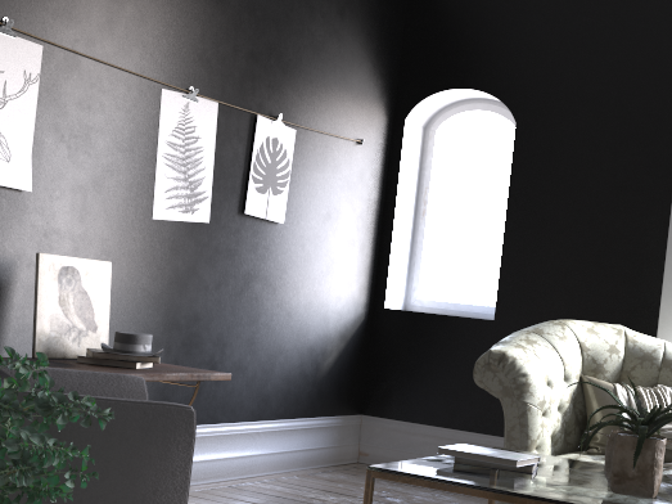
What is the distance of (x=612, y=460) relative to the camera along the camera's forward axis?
3.63 metres

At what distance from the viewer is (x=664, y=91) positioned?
7.01 meters

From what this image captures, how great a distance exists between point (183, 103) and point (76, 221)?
3.16ft

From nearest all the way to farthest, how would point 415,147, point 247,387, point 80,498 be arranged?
point 80,498 < point 247,387 < point 415,147

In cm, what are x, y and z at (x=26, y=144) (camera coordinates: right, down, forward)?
(-135, -46, 516)

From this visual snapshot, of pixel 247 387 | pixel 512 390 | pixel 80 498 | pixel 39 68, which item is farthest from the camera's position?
pixel 247 387

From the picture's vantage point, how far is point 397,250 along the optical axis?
26.2 feet

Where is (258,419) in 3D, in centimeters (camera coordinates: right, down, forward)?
(-46, 101, 683)

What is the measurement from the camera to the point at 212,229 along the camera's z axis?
20.8 ft

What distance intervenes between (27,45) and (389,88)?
3258 millimetres

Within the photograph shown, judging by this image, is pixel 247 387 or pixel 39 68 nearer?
pixel 39 68

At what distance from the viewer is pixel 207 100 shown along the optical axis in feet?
20.4

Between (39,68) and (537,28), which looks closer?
(39,68)

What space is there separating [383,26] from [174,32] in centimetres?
218

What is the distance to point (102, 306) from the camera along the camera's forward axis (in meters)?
5.19

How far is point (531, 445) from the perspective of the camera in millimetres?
5527

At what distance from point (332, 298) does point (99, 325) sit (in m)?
2.50

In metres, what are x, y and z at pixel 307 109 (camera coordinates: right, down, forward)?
(-0.17, -0.86, 7.05)

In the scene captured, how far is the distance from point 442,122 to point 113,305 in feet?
10.7

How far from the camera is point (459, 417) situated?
7509 mm

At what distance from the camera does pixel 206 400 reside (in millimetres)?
6379

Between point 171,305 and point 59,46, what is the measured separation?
1472 millimetres

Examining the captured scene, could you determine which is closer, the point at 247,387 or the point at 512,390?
the point at 512,390
